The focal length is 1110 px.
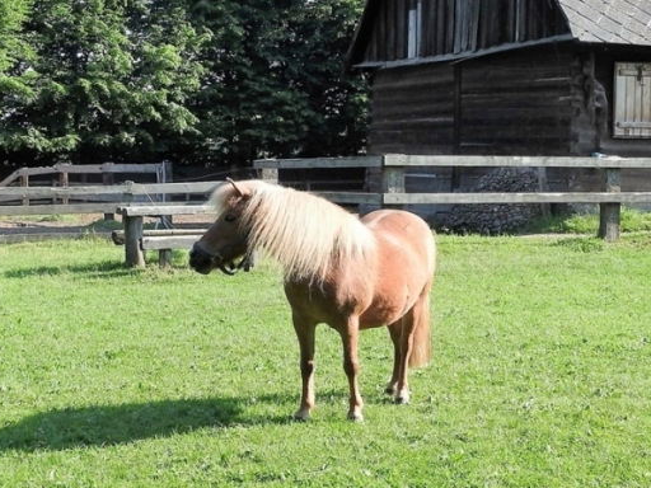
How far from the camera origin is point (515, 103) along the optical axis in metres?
20.0

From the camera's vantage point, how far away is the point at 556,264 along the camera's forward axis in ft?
40.3

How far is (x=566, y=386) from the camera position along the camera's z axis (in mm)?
6576

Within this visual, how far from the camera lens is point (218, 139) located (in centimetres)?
3319

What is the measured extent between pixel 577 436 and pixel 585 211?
13.0m

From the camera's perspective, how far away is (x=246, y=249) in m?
5.67

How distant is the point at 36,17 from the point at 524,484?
28123mm

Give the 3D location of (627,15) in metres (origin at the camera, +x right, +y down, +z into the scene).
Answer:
(5.02, -3.79, 18.35)

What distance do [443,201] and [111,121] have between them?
1875cm

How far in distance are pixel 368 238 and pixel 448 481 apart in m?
1.55

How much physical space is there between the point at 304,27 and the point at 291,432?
29.0 metres

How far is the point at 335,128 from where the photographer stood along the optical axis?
110 ft

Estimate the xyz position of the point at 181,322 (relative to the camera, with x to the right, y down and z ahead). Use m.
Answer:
(-1.19, 0.64, 9.21)

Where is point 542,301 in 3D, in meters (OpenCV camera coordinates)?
(1.93, 0.51, 9.83)

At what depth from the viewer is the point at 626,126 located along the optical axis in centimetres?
1856

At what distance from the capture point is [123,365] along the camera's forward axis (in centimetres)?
757

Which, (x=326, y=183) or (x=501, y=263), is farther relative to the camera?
(x=326, y=183)

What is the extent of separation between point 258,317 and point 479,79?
12671mm

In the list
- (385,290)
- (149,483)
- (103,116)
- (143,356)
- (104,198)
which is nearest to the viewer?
(149,483)

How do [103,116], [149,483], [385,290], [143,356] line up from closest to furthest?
[149,483], [385,290], [143,356], [103,116]

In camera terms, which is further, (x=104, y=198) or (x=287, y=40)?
(x=287, y=40)

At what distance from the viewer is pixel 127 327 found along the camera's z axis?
9013mm

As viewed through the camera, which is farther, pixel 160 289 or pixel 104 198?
pixel 104 198
